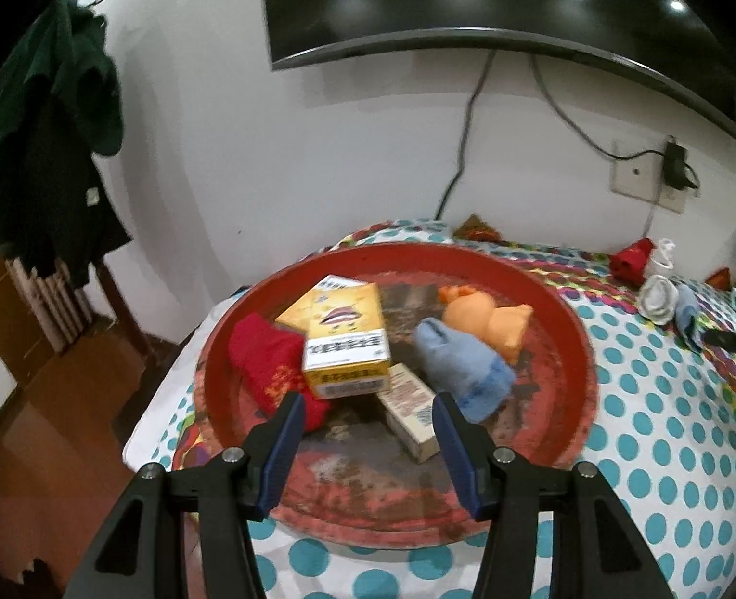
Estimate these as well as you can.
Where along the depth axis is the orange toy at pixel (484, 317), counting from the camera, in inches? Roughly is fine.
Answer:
Roughly 9 in
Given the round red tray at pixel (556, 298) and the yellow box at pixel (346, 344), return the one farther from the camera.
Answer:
The round red tray
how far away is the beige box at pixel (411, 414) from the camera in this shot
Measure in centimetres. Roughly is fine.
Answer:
Roughly 17 cm
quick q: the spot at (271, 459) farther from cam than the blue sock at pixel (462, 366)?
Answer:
No
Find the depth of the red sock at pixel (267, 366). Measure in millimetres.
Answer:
Roughly 199 mm
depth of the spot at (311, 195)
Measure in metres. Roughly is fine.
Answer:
Roughly 0.54 m
